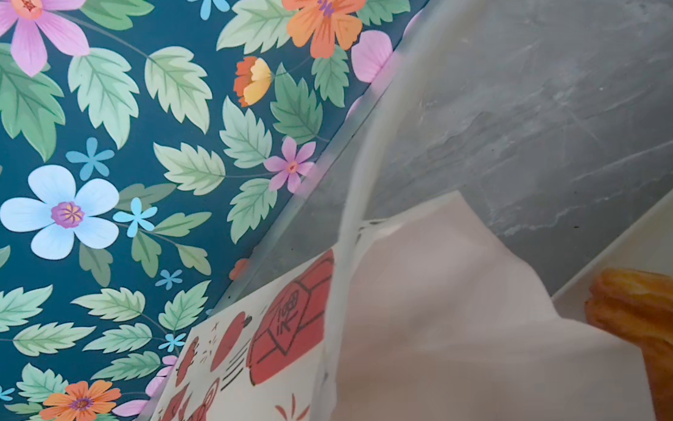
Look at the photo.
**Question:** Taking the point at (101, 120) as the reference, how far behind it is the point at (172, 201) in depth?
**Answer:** 6.8 cm

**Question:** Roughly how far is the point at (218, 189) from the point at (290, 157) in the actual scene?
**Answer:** 7.9 cm

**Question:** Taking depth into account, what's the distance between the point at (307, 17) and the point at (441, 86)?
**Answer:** 12.2 cm

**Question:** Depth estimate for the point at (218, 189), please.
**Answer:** 39.6 cm

